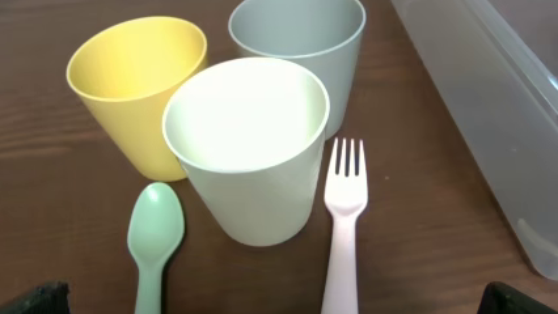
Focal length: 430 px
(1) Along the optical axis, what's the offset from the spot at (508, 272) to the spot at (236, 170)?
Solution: -4.8 centimeters
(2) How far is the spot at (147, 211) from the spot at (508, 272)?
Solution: 20.2 centimeters
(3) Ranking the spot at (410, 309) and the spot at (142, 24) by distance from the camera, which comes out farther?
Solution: the spot at (142, 24)
